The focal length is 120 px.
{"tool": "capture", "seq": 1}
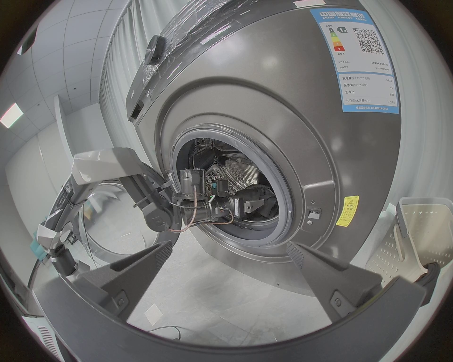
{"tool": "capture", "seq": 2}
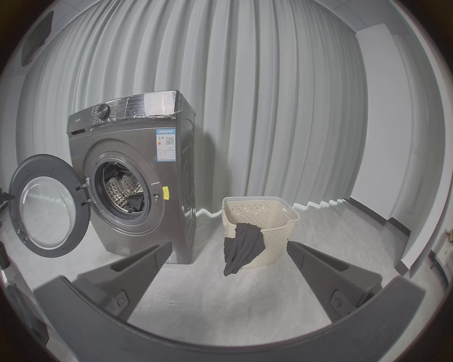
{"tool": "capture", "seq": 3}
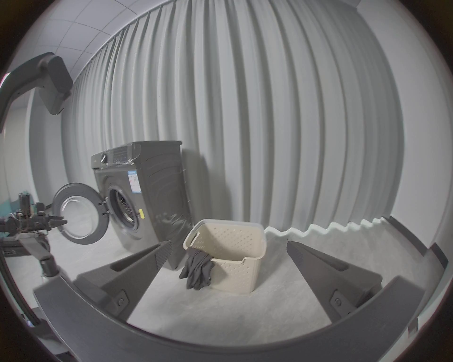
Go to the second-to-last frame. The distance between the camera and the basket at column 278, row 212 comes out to 74.0 centimeters.
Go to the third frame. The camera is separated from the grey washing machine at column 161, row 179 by 63.9 centimeters.
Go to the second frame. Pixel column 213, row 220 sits 105.0 centimeters from the camera.
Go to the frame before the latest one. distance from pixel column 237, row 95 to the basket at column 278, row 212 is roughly 91.2 centimeters
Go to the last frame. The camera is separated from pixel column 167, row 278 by 63.6 centimeters.
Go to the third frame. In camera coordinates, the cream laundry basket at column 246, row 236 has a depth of 68.9 centimeters.
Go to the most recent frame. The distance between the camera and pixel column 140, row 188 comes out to 50.4 centimeters.
